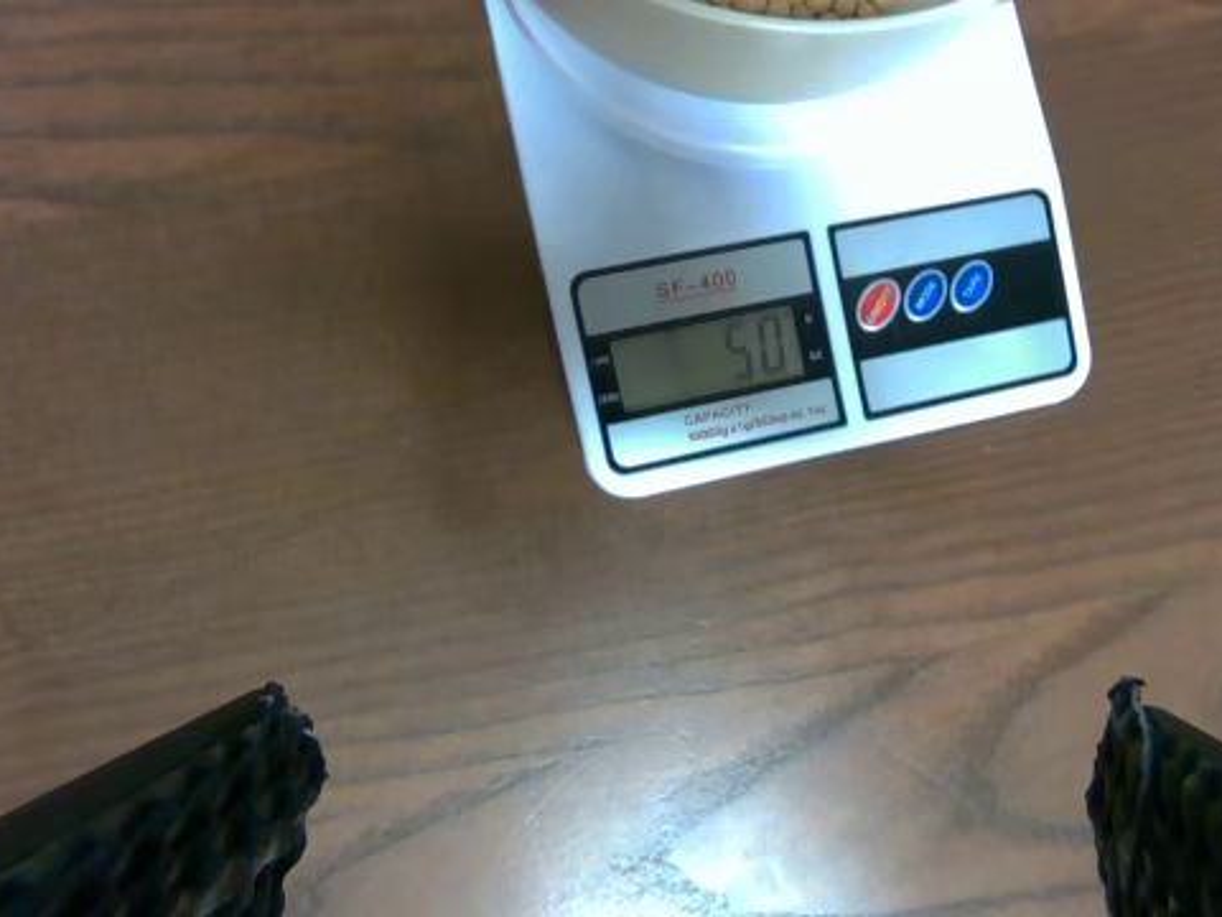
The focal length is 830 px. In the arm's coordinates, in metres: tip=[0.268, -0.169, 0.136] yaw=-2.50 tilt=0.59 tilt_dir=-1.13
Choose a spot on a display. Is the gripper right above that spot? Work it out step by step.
Display: pixel (724, 355)
Spot straight below the gripper: (640, 635)
Error right in the picture: about 0.020 m
Error up in the picture: about 0.077 m
Picture right, in the arm's axes = (cos(yaw), sin(yaw)) = (cos(-2.50), sin(-2.50)) = (-0.801, -0.598)
Picture up, in the arm's axes = (-sin(yaw), cos(yaw)) = (0.598, -0.801)
Move = error right * picture right + error up * picture up = 0.020 * (-0.801, -0.598) + 0.077 * (0.598, -0.801) = (0.030, -0.074) m
Goal = tip + move = (0.268, -0.169) + (0.030, -0.074) = (0.298, -0.243) m
Distance to move = sqrt(0.030^2 + (-0.074)^2) = 0.080 m
Lined up (within 0.02 m)? 0.080 >= 0.02, so no
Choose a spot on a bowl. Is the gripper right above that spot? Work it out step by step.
Bowl: pixel (719, 52)
Spot straight below the gripper: (640, 635)
Error right in the picture: about 0.008 m
Error up in the picture: about 0.120 m
Picture right, in the arm's axes = (cos(yaw), sin(yaw)) = (cos(-2.50), sin(-2.50)) = (-0.801, -0.598)
Picture up, in the arm's axes = (-sin(yaw), cos(yaw)) = (0.598, -0.801)
Move = error right * picture right + error up * picture up = 0.008 * (-0.801, -0.598) + 0.120 * (0.598, -0.801) = (0.065, -0.101) m
Goal = tip + move = (0.268, -0.169) + (0.065, -0.101) = (0.333, -0.270) m
Distance to move = sqrt(0.065^2 + (-0.101)^2) = 0.120 m
Lined up (within 0.02 m)? 0.120 >= 0.02, so no
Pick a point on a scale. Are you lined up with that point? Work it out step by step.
Scale: pixel (810, 268)
Spot straight below the gripper: (640, 635)
Error right in the picture: about 0.044 m
Error up in the picture: about 0.102 m
Picture right, in the arm's axes = (cos(yaw), sin(yaw)) = (cos(-2.50), sin(-2.50)) = (-0.801, -0.598)
Picture up, in the arm's axes = (-sin(yaw), cos(yaw)) = (0.598, -0.801)
Move = error right * picture right + error up * picture up = 0.044 * (-0.801, -0.598) + 0.102 * (0.598, -0.801) = (0.026, -0.108) m
Goal = tip + move = (0.268, -0.169) + (0.026, -0.108) = (0.294, -0.277) m
Distance to move = sqrt(0.026^2 + (-0.108)^2) = 0.111 m
Lined up (within 0.02 m)? 0.111 >= 0.02, so no
